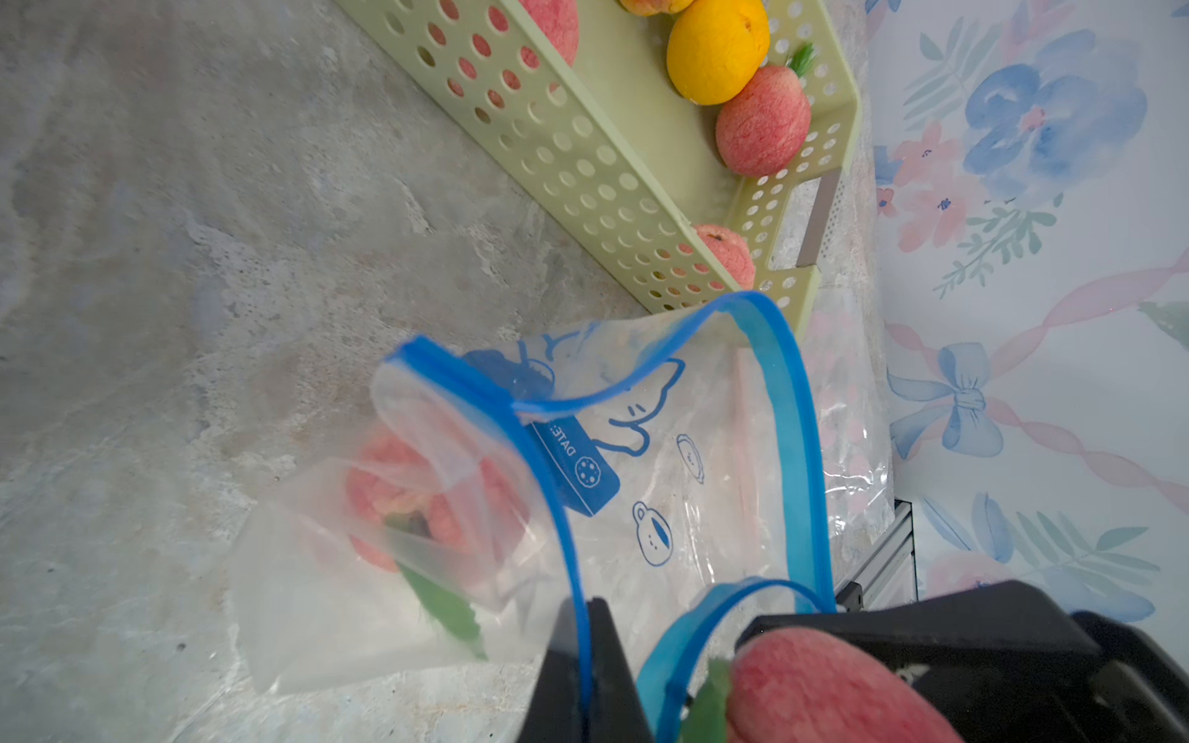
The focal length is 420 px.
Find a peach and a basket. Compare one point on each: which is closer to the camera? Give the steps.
Peach: pixel (728, 246), depth ≈ 25.7 cm
Basket: pixel (592, 132), depth ≈ 17.4 cm
Depths: 17.4 < 25.7
Answer: basket
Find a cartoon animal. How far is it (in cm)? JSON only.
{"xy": [654, 535], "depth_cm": 29.6}
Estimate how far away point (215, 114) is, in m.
0.155
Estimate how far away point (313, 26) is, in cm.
17.3
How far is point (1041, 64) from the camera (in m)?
0.447
